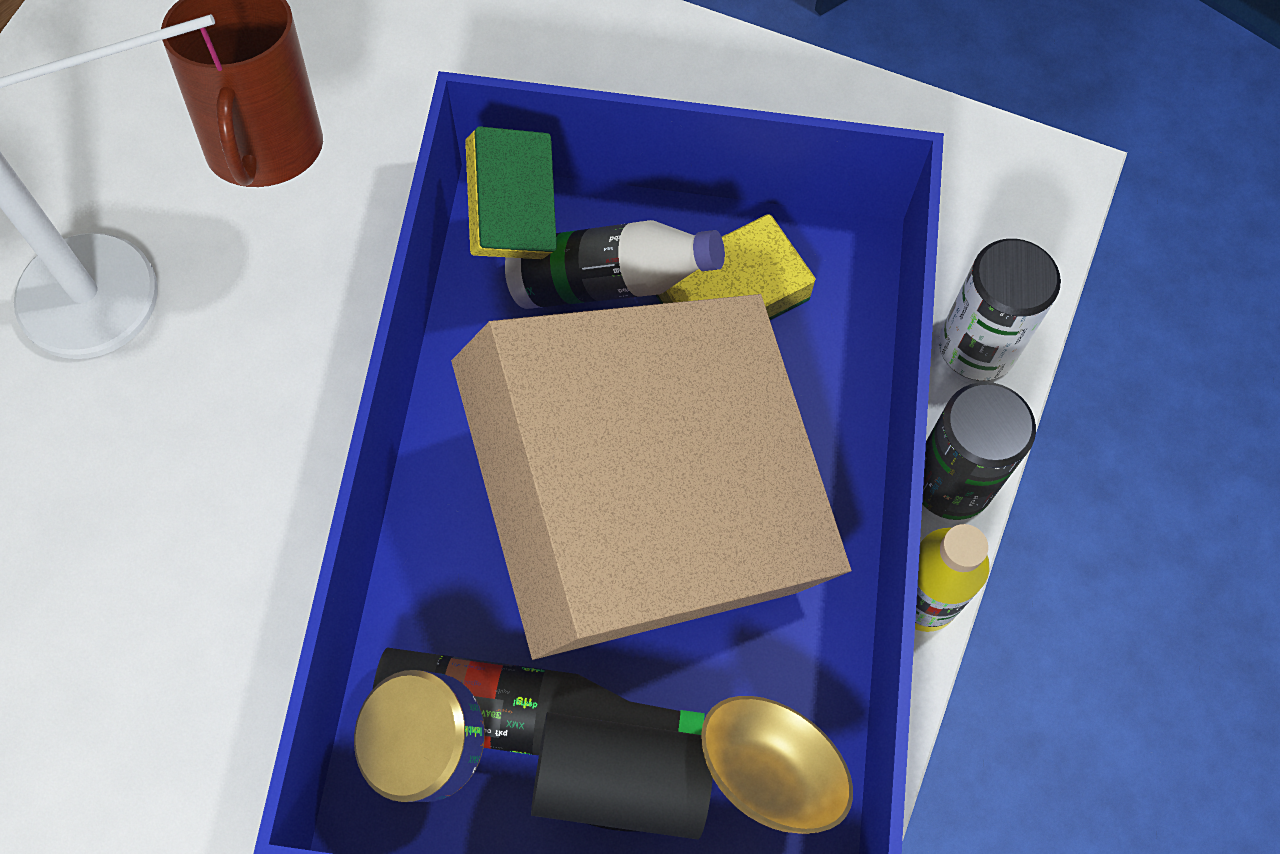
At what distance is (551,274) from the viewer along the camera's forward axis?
1.066 m

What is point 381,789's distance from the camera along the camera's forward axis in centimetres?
89.0

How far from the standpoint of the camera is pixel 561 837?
0.964 m

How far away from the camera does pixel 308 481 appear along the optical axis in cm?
106.8

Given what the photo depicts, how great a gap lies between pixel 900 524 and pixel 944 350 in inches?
7.82

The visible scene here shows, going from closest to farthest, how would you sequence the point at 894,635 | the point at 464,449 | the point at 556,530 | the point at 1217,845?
the point at 556,530, the point at 894,635, the point at 464,449, the point at 1217,845

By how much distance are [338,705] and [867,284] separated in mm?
543

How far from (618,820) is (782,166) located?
54.0 cm

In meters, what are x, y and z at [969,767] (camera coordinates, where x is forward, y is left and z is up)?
(1.601, -0.388, -0.401)

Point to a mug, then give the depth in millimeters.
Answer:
[247,92], 917 millimeters

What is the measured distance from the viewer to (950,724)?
1620 mm

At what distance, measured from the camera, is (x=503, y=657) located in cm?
101.3

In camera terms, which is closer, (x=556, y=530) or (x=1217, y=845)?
(x=556, y=530)

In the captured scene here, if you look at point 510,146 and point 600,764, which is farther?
point 510,146

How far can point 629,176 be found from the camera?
1162mm

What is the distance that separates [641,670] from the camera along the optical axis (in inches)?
39.81

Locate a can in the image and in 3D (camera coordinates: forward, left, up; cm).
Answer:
(419, 736), at (88.8, 14.4, -20.2)

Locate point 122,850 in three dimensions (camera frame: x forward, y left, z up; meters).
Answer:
(0.958, 0.364, -0.298)

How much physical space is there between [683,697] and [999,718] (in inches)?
29.58
